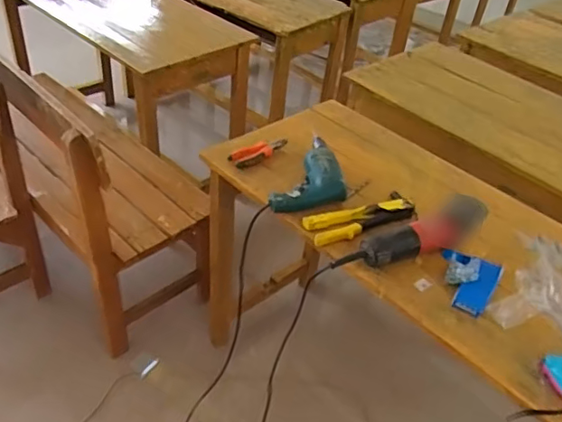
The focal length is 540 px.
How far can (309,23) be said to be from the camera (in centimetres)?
205.7

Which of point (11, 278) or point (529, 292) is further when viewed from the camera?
point (11, 278)

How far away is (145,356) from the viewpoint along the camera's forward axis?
1874 millimetres

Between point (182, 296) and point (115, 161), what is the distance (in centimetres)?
51.4

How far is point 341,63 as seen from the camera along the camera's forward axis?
2363 millimetres

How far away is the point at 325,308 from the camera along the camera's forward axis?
6.608ft

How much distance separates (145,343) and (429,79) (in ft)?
4.197

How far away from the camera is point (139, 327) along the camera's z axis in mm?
1847

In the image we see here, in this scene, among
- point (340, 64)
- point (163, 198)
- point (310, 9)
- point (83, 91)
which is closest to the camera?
point (163, 198)

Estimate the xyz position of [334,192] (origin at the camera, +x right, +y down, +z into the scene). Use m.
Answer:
(0.114, -0.038, 1.153)

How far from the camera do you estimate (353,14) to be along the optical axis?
7.453 feet

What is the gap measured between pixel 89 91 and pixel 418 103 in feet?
5.767

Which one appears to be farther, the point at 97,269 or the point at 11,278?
the point at 11,278

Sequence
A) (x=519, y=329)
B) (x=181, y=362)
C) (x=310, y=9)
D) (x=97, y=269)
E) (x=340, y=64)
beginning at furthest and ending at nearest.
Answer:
(x=340, y=64)
(x=310, y=9)
(x=181, y=362)
(x=97, y=269)
(x=519, y=329)

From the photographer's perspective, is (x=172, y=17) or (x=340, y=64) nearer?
(x=172, y=17)

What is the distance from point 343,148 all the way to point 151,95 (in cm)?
67.1

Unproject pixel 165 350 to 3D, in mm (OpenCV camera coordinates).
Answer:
(-404, 487, 1895)

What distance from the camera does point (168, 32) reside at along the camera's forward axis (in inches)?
84.39

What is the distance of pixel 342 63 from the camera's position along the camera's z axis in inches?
93.36

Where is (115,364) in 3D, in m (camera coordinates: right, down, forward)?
(-0.615, 0.569, 2.001)

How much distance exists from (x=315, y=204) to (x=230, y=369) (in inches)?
30.24

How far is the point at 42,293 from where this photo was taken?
1.777m

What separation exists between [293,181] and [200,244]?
0.546 meters
